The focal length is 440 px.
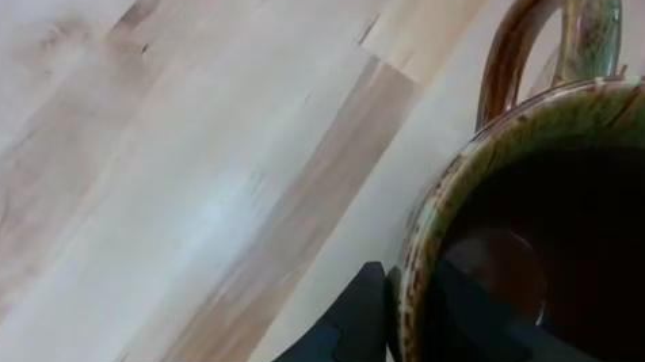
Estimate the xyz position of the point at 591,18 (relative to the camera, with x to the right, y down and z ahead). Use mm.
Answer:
(63, -38, 99)

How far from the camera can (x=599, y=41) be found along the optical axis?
9.8 centimetres

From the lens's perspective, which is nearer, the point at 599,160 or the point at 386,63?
the point at 599,160

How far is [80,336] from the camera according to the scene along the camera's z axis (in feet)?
0.583

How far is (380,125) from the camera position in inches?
8.14

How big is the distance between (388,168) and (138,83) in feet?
0.383

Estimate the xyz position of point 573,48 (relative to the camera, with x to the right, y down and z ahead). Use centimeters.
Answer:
(6.0, -3.2, 10.1)

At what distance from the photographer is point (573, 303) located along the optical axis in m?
0.139

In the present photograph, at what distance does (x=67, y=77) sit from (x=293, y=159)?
103 mm

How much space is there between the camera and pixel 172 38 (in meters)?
0.209

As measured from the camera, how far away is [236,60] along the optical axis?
20.9 centimetres

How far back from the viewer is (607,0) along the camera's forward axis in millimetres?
98

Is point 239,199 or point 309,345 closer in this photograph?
point 309,345

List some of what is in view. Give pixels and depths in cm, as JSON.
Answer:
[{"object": "handle", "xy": [592, 27], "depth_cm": 9.8}]

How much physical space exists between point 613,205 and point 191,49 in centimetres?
18.1

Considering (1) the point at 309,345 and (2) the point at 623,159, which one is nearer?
(1) the point at 309,345

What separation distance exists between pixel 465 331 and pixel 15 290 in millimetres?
183

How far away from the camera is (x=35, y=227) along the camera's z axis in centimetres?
18.6
